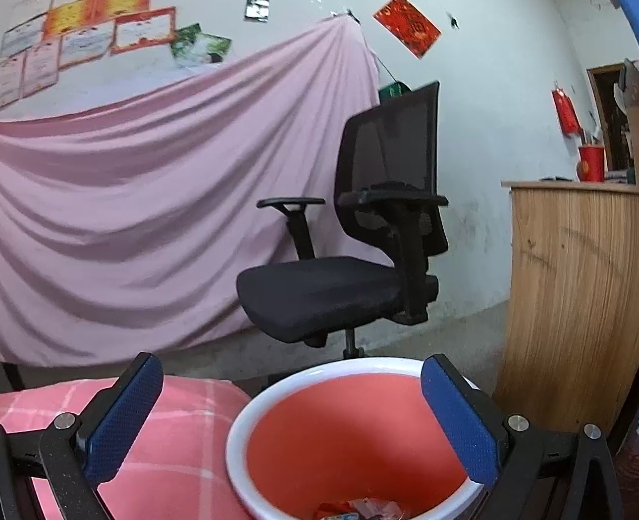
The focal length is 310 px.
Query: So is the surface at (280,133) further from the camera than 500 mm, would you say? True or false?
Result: True
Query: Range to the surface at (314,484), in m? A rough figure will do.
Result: Maybe 0.37 m.
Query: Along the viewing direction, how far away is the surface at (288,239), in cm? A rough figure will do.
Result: That's 108 cm.
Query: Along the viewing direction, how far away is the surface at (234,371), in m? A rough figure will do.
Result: 1.18 m.
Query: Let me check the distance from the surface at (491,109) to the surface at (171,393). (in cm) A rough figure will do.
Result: I get 197 cm.
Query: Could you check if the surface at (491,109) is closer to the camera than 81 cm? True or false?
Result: False
